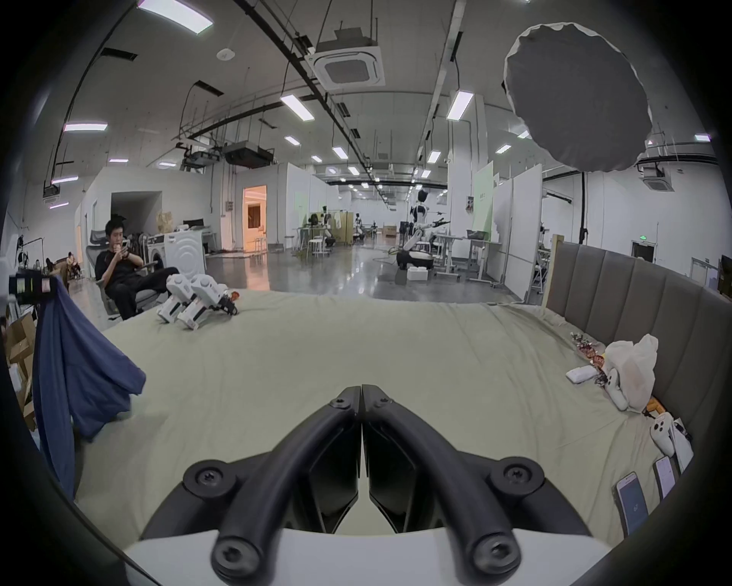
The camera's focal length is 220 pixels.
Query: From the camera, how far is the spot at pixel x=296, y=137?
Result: It's 5.93 meters away.
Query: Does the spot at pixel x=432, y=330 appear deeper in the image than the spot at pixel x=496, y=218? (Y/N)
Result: N
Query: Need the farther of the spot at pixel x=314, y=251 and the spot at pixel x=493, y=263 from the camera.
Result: The spot at pixel x=314, y=251, I'd say.
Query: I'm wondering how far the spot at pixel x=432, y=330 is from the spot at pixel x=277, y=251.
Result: I'd say 6.38 meters.
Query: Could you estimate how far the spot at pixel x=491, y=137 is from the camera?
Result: Around 4.75 meters.
